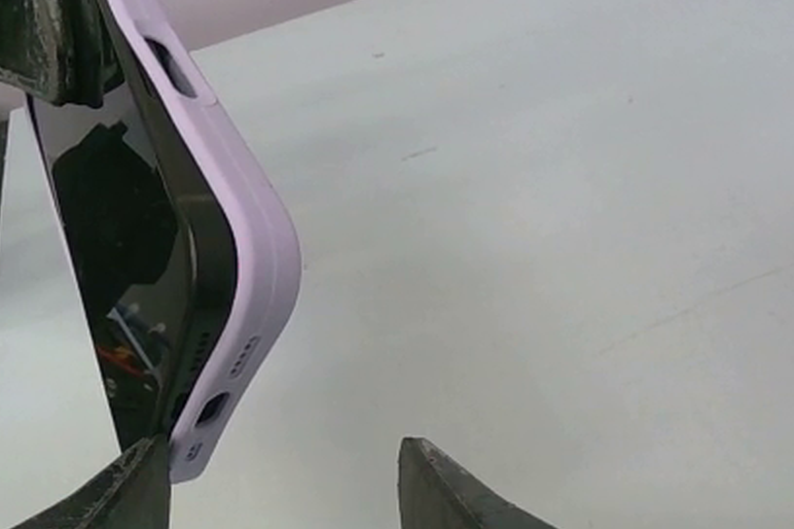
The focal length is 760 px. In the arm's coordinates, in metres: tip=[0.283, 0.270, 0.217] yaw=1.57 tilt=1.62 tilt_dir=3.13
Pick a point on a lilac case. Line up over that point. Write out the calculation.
Lilac case: at (269, 259)
Going straight down, the gripper lands at: (282, 452)
Error right in the picture: about 0.008 m
Error up in the picture: about 0.002 m
Picture right, in the arm's axes = (cos(yaw), sin(yaw)) = (cos(1.57), sin(1.57)) = (0.001, 1.000)
Picture up, in the arm's axes = (-sin(yaw), cos(yaw)) = (-1.000, 0.001)
Move = error right * picture right + error up * picture up = 0.008 * (0.001, 1.000) + 0.002 * (-1.000, 0.001) = (-0.002, 0.008) m
Goal = tip + move = (0.283, 0.270) + (-0.002, 0.008) = (0.281, 0.278) m
Distance to move = sqrt((-0.002)^2 + 0.008^2) = 0.008 m
Lined up before the move (within 0.02 m)? 0.008 < 0.02, so yes
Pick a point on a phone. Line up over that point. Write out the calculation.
Phone: at (178, 226)
Going straight down, the gripper lands at: (282, 452)
Error right in the picture: about -0.007 m
Error up in the picture: about 0.012 m
Picture right, in the arm's axes = (cos(yaw), sin(yaw)) = (cos(1.57), sin(1.57)) = (0.001, 1.000)
Picture up, in the arm's axes = (-sin(yaw), cos(yaw)) = (-1.000, 0.001)
Move = error right * picture right + error up * picture up = -0.007 * (0.001, 1.000) + 0.012 * (-1.000, 0.001) = (-0.012, -0.007) m
Goal = tip + move = (0.283, 0.270) + (-0.012, -0.007) = (0.271, 0.263) m
Distance to move = sqrt((-0.012)^2 + (-0.007)^2) = 0.014 m
Lined up before the move (within 0.02 m)? 0.014 < 0.02, so yes
